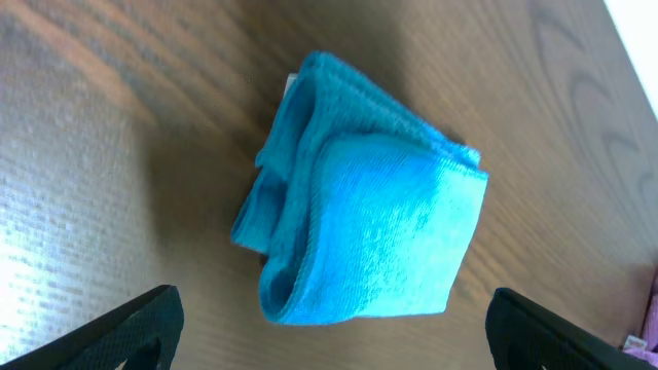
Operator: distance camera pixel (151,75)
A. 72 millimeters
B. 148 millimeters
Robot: B
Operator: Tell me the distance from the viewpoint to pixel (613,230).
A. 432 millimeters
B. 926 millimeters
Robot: A
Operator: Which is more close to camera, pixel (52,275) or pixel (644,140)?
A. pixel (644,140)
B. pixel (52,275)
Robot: B
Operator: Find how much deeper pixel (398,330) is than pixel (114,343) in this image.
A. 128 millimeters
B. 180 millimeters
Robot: B
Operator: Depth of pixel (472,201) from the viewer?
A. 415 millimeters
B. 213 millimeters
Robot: B
